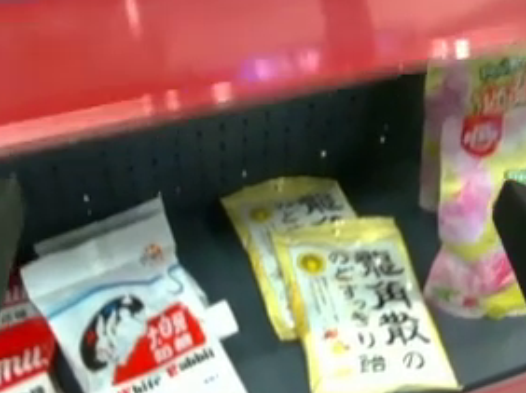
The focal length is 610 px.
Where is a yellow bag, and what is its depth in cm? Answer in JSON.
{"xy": [364, 325], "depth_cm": 54.7}
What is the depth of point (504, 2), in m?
0.206
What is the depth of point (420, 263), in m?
0.614
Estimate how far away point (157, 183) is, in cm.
63.7
